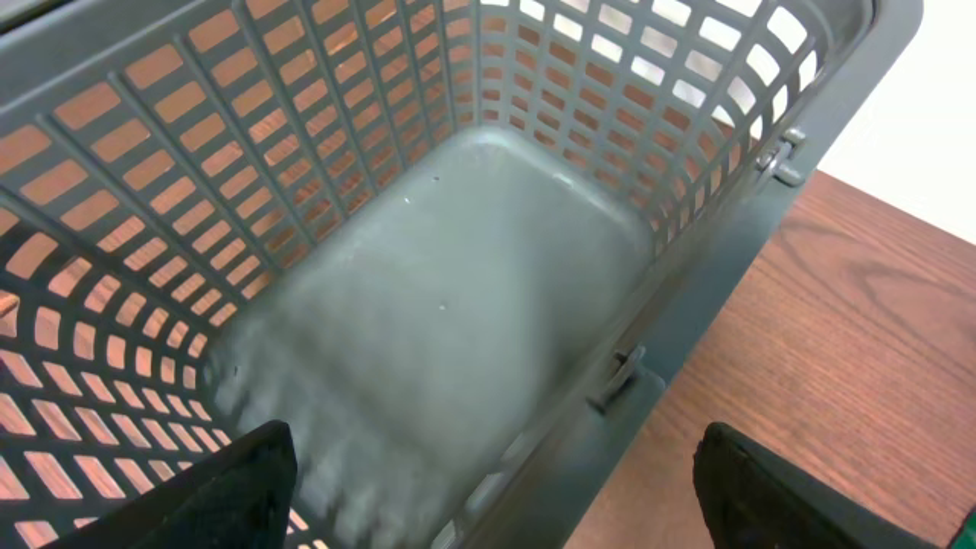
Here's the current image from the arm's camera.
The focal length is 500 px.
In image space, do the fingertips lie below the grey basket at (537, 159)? Yes.
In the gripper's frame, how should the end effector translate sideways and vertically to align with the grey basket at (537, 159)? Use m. 0.044 metres right, 0.041 metres down.
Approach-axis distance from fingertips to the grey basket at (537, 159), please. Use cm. Around 42.0 centimetres.
